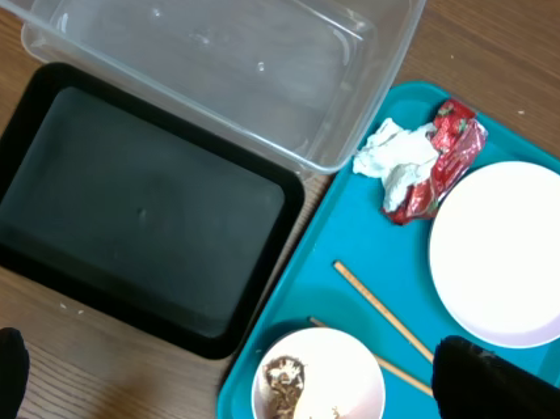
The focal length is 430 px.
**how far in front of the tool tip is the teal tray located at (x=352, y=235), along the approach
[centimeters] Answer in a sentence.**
The along-axis distance from the fingertips to the teal tray located at (x=352, y=235) works out to 30.3 cm.

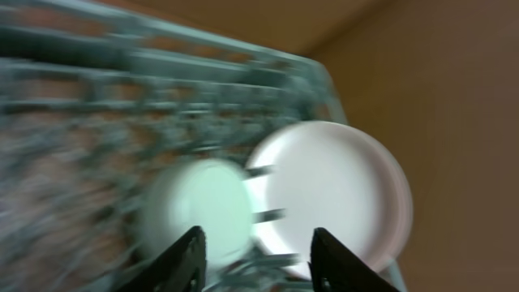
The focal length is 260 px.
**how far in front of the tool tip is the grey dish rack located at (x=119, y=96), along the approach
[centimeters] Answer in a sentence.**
The along-axis distance from the fingertips to the grey dish rack located at (x=119, y=96) works out to 21.1 cm.

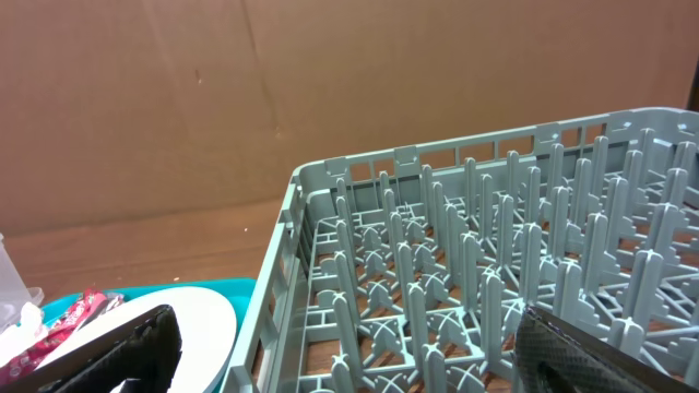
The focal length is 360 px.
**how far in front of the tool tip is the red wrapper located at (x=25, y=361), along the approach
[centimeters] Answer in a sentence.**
The along-axis distance from the fingertips to the red wrapper located at (x=25, y=361) works out to 16.2 cm.

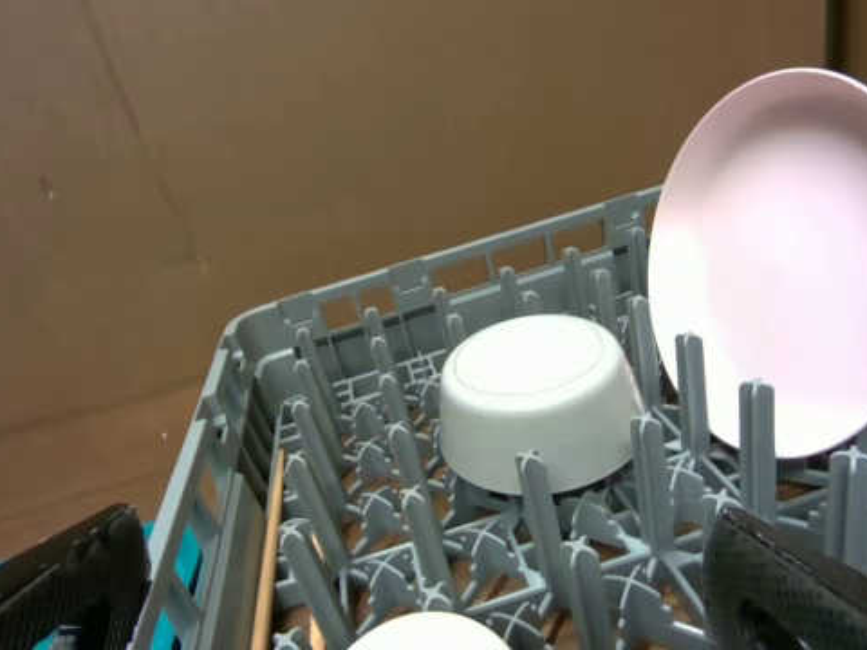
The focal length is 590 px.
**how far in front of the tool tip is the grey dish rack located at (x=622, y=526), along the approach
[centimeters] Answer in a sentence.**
The along-axis distance from the fingertips to the grey dish rack located at (x=622, y=526) works out to 16.0 cm.

